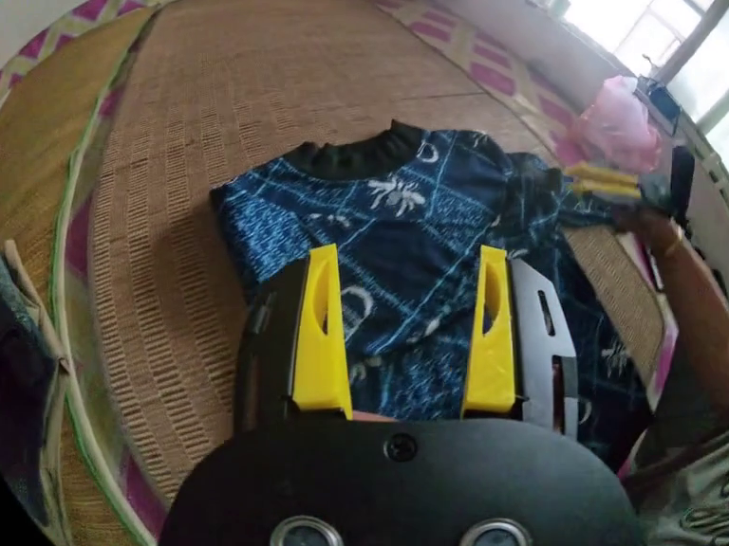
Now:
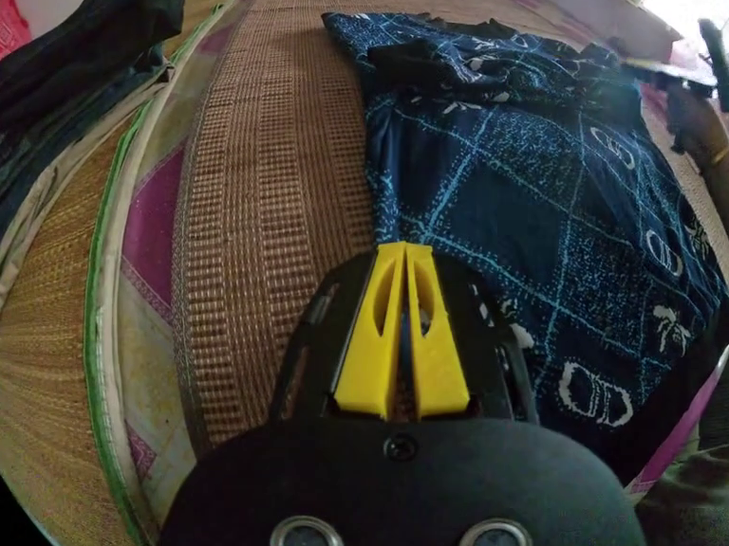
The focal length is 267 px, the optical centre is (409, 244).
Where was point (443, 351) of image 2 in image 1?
moved
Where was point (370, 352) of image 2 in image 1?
moved
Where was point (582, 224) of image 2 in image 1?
hidden
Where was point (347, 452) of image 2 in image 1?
on the gripper
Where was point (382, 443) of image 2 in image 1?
on the gripper
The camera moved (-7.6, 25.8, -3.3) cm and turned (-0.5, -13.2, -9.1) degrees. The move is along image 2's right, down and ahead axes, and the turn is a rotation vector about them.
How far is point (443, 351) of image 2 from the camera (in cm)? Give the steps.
In image 1: it moved, so can't triangulate
Estimated depth ≈ 7.3 cm
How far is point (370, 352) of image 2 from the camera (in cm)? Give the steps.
In image 1: it moved, so can't triangulate
Estimated depth ≈ 7.3 cm
